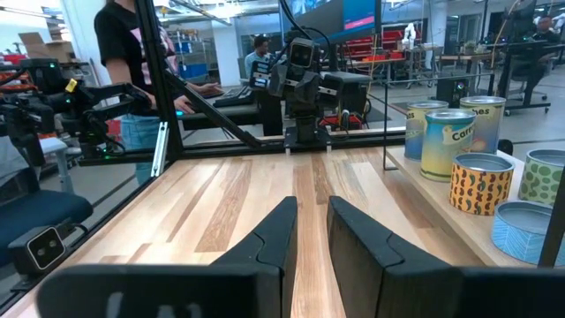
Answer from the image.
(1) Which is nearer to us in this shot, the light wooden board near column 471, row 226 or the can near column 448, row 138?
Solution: the light wooden board
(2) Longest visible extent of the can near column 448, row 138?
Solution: 4.4 inches
